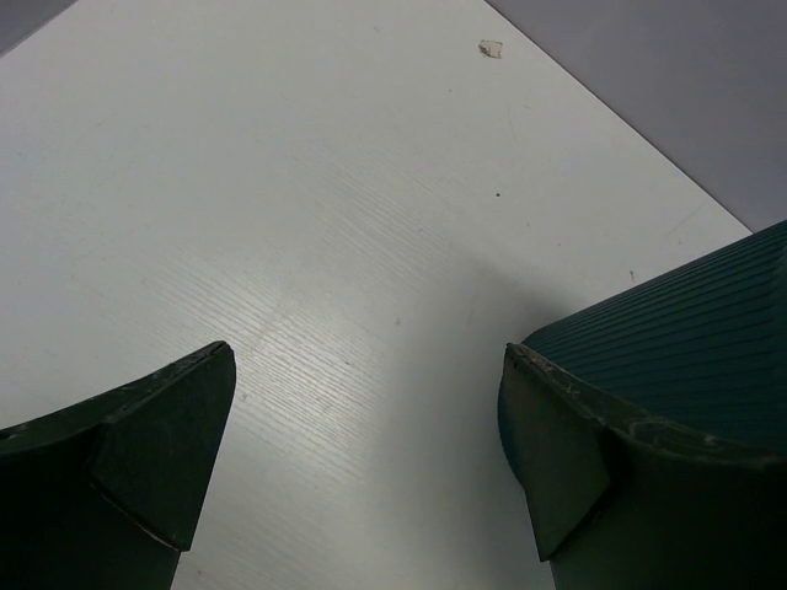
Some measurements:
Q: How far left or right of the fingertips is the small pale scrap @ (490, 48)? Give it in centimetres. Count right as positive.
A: +10.9
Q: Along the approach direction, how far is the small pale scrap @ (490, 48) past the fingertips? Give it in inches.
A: 16.5
